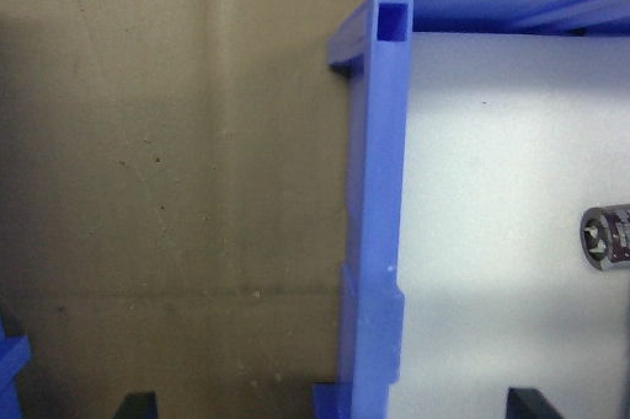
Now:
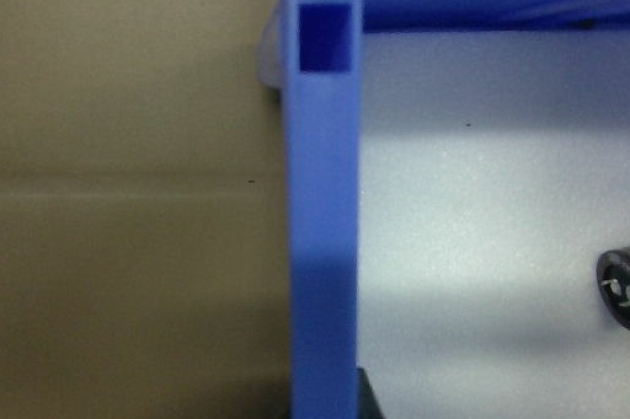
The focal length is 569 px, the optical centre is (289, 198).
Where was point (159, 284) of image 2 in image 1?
out of view
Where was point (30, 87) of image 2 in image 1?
out of view
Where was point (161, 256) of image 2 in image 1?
out of view
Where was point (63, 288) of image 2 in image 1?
out of view
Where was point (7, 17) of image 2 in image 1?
out of view
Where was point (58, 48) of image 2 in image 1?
out of view
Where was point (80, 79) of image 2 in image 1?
out of view
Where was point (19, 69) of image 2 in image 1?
out of view
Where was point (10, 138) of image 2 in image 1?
out of view
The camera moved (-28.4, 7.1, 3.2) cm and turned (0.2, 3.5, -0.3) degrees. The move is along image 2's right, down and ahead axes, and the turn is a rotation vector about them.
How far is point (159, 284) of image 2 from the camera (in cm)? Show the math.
In image 1: out of view, so can't triangulate
Depth ≈ 23.9 cm
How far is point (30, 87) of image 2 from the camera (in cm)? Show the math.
In image 1: out of view, so can't triangulate
Depth ≈ 22.4 cm
